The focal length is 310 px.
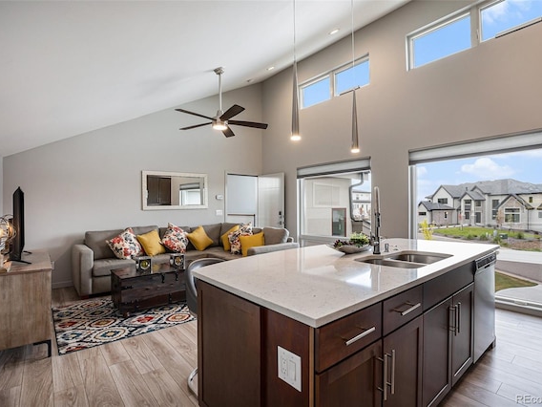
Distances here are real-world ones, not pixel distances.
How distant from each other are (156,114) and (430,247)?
5161 millimetres

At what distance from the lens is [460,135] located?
3.93 meters

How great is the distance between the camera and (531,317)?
134 inches

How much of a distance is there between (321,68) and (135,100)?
3406mm

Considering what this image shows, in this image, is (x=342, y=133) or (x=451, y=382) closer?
(x=451, y=382)

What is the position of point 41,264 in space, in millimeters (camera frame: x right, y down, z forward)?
(-2082, 550, 2786)

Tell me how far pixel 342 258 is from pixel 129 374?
1.84 m

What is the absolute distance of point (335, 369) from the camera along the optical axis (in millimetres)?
1154

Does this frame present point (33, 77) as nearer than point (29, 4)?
No

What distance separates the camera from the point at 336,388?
1.17 meters

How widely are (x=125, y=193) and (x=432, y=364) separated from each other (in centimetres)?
521

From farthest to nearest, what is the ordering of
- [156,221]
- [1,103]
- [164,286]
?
[156,221]
[164,286]
[1,103]

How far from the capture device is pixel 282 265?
201 cm

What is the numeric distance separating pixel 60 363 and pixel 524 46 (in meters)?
5.58

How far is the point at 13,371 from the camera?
238cm

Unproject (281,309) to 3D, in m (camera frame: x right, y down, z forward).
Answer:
(0.04, 0.42, 1.21)

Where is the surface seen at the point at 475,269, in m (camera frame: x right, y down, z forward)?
(1.52, 0.49, 2.27)

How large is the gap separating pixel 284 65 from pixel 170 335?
5.24 metres

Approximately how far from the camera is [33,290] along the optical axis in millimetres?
2534

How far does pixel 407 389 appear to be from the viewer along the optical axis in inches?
61.0

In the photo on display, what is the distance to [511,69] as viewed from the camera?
3.53 metres

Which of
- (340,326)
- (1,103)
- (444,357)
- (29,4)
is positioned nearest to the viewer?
(340,326)
